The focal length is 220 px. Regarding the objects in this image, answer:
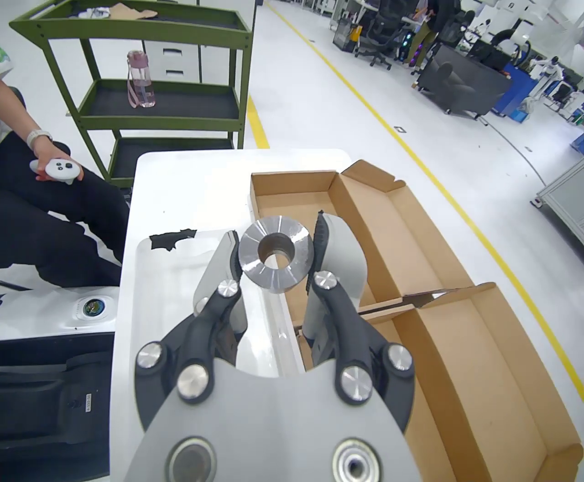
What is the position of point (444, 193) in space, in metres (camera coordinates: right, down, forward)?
(1.195, -0.269, 1.583)

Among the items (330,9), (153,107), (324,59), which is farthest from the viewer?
(330,9)

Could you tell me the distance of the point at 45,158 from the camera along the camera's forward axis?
1.563 feet

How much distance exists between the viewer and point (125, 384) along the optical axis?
287 millimetres

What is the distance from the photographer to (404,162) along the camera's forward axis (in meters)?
1.724

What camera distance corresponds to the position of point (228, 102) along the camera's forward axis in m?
1.043

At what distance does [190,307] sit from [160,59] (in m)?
1.710

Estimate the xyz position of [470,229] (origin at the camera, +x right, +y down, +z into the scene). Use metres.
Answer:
(1.260, 0.002, 1.415)

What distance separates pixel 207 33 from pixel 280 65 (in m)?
2.117

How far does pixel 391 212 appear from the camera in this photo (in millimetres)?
556

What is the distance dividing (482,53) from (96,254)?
11.818ft

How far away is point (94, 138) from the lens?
4.180ft

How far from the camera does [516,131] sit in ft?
8.892

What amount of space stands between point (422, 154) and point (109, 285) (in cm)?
224.4

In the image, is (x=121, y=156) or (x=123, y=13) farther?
(x=121, y=156)

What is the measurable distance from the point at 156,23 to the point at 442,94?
9.962 feet

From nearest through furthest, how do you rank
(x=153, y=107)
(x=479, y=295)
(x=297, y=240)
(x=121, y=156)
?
1. (x=297, y=240)
2. (x=479, y=295)
3. (x=153, y=107)
4. (x=121, y=156)

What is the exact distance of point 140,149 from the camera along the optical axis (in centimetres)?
112.4

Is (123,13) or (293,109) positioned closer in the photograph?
(123,13)

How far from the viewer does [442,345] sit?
0.330 meters

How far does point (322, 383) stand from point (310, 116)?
209.5 centimetres

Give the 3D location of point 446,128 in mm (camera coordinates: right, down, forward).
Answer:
(1734, -1086, 2241)

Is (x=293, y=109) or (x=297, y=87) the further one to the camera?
(x=297, y=87)
